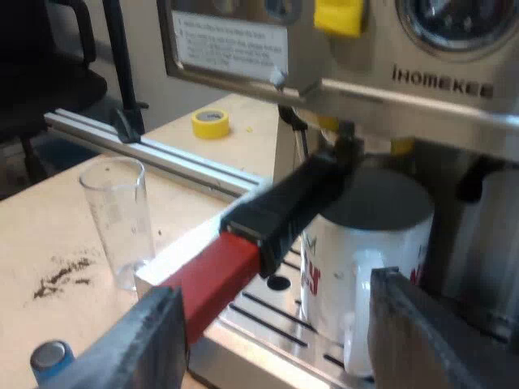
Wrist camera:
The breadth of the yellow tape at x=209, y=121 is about 5.4 centimetres.
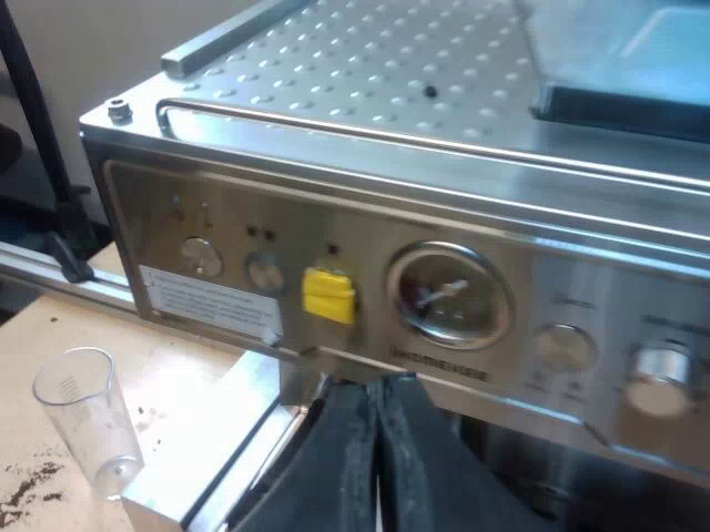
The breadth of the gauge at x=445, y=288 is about 4.6 centimetres.
